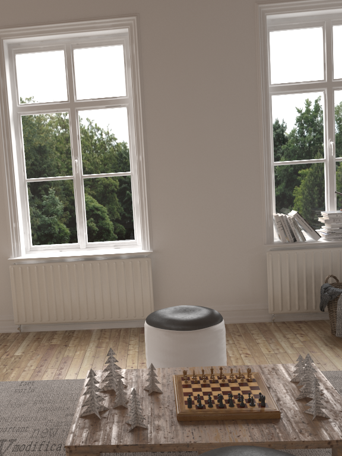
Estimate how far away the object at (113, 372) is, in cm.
257.8
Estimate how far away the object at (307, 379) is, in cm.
235.2
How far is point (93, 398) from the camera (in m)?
2.283
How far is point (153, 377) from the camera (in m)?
2.490
